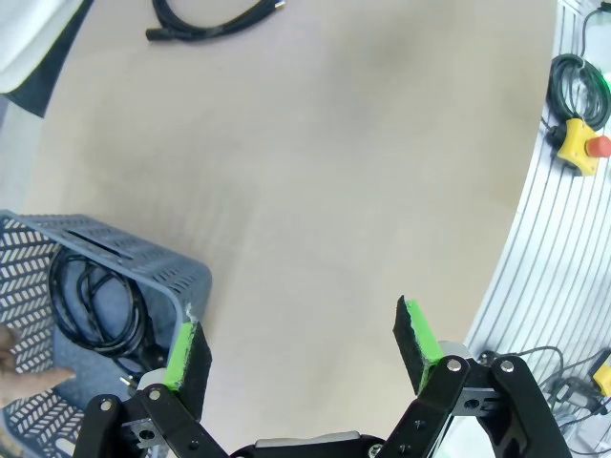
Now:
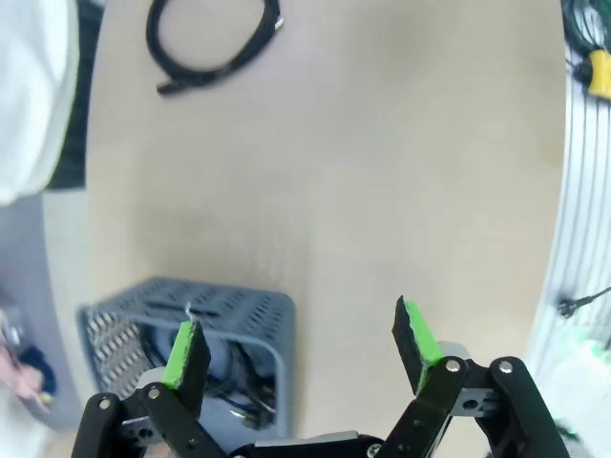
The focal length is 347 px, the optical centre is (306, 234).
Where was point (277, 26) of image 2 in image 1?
[277, 5]
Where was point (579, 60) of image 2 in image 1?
[556, 124]
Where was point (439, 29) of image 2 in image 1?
[427, 51]
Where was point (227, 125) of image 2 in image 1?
[199, 83]
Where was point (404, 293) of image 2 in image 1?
[326, 294]
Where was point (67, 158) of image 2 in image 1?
[40, 76]
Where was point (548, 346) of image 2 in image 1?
hidden
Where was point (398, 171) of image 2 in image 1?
[350, 170]
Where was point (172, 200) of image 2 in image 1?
[122, 141]
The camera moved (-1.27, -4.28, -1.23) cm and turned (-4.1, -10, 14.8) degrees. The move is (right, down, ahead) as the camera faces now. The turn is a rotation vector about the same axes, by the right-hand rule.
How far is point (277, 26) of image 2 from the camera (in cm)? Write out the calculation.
Same point in image 1: (277, 5)
Lens distortion: too large to triangulate
Depth by eye ≈ 32.7 cm
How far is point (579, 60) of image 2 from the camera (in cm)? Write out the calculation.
Same point in image 1: (556, 124)
Lens distortion: too large to triangulate
Depth by eye ≈ 39.2 cm
